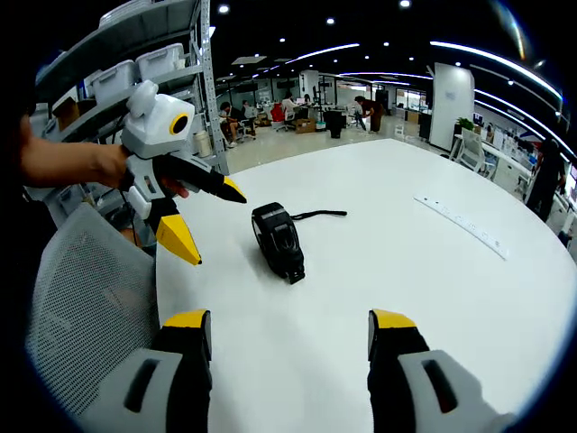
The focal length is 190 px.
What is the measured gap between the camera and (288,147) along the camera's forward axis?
11.153 feet

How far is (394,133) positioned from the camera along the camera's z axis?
13.839 feet

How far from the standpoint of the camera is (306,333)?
0.19 m

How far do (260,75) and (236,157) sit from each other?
3878mm

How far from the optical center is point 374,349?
72 millimetres

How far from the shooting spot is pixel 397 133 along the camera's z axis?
4.24m

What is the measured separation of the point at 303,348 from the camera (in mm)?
175

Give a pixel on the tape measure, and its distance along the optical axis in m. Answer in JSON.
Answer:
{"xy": [277, 235], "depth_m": 0.226}

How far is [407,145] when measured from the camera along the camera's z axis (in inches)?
32.45

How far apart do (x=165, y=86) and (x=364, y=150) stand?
1105 mm

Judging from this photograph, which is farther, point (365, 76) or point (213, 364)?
point (365, 76)

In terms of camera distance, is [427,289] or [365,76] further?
[365,76]

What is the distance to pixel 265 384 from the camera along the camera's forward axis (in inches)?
5.58

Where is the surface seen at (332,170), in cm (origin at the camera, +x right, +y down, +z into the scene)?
(11.9, -15.4, 54.5)

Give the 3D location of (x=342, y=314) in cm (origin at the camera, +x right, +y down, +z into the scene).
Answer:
(6.0, 11.0, 20.5)

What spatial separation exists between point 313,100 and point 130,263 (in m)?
5.89

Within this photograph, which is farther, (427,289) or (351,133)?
(351,133)

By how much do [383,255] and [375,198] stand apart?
177 millimetres
